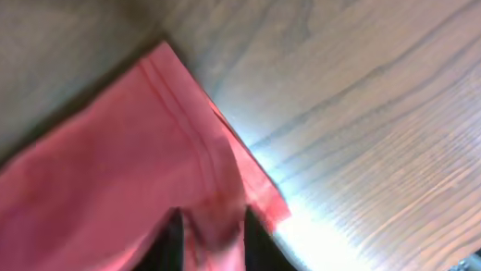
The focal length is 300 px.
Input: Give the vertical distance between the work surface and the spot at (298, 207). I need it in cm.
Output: Its height is 0.0cm.
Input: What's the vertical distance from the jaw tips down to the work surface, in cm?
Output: The drop is 9.7cm.
